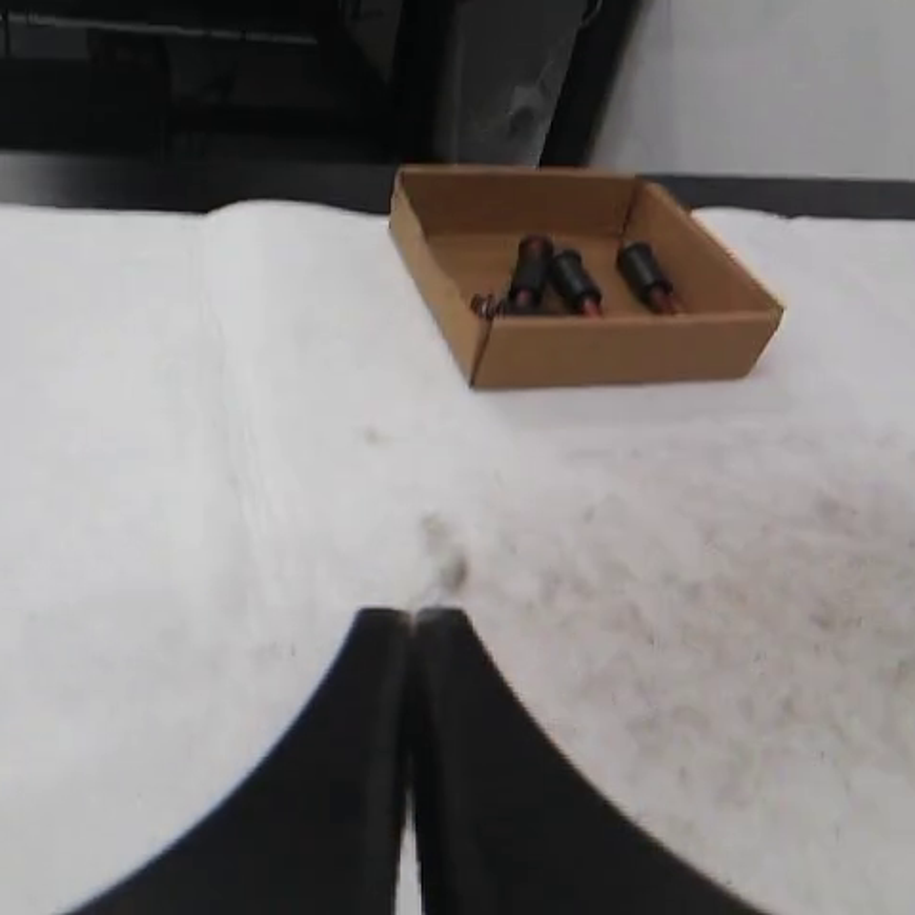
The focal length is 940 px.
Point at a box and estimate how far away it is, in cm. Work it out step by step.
Position in the image: (620, 349)
Opposite edges: (412, 278), (755, 278)
Size in the image = 755 − 412 = 343 px
Real size ≈ 17.3 cm
Depth = focal length × real size / size in the image = 940 × 17.3 / 343 = 47.4 cm
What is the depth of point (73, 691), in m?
0.279
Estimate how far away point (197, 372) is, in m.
0.405
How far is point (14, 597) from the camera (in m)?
0.301
